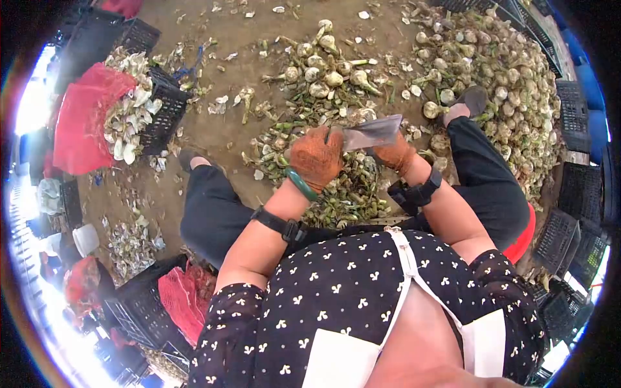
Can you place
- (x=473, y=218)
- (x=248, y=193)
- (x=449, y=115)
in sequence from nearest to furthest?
(x=473, y=218), (x=449, y=115), (x=248, y=193)

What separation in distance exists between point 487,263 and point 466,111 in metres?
0.499

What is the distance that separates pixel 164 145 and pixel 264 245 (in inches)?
27.93

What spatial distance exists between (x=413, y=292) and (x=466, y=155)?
0.413 meters

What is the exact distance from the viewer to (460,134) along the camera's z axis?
398 mm

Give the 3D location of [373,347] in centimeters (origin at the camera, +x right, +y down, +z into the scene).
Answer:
(4.5, 11.6, 10.8)

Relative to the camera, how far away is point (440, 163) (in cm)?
53.4

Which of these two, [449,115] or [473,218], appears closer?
[473,218]

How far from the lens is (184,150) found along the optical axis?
65.8cm

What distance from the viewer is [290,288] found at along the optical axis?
0.182m

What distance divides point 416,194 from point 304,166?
0.627 feet

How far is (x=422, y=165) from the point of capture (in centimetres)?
27.7

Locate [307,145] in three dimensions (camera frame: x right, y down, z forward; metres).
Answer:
(-0.007, -0.070, 0.299)

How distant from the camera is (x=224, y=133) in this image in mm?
630

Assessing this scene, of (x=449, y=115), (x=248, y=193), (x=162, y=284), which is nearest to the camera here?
(x=162, y=284)

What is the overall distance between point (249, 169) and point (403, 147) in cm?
49.5

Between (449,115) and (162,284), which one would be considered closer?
(162,284)

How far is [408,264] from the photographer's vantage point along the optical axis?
0.171 metres

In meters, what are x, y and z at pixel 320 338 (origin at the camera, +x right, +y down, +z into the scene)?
(0.006, 0.114, 0.123)

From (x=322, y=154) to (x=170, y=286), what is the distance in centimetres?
51.4

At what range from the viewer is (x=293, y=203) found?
321mm

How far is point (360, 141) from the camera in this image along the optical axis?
27.5 centimetres
